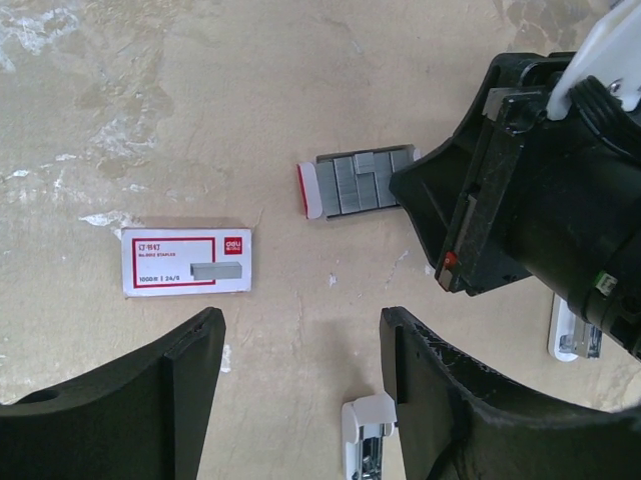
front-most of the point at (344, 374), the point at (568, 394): The point at (344, 374).
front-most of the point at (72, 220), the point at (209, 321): The point at (209, 321).
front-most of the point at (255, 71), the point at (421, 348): The point at (421, 348).
